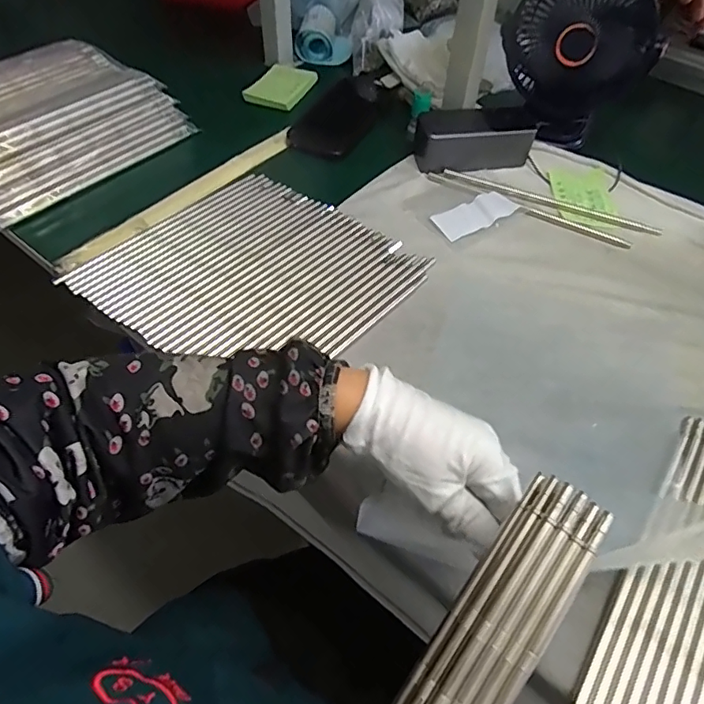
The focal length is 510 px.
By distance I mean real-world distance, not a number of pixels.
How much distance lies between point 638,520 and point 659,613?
0.057 meters

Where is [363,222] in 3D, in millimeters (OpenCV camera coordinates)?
(12, -138, 542)

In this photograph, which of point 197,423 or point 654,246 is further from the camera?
point 654,246

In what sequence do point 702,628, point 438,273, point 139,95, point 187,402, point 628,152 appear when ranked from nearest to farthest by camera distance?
1. point 187,402
2. point 702,628
3. point 438,273
4. point 139,95
5. point 628,152

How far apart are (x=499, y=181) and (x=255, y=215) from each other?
288 millimetres

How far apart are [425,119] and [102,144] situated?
370 millimetres

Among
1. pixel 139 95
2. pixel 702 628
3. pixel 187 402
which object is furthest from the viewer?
pixel 139 95

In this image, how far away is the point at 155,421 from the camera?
266 mm

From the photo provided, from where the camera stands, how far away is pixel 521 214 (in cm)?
54.7

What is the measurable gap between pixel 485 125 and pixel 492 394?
1.103ft

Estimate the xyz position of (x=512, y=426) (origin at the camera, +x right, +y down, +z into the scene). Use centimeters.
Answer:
(12.5, 5.8, 39.8)

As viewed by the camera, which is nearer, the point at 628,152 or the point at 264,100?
the point at 264,100

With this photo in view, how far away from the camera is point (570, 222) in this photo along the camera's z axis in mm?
551

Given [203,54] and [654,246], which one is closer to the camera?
[654,246]

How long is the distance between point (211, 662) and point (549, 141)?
659mm

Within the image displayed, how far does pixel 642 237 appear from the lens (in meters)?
0.545

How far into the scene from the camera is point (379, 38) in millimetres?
754

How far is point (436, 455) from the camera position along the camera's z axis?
0.883 ft

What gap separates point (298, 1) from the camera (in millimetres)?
775

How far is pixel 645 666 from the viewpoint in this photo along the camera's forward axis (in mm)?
298

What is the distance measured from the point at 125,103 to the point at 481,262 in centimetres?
43.9

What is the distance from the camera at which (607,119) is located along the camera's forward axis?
0.992 meters

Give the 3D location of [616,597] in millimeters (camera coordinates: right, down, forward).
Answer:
(167, 155, 322)
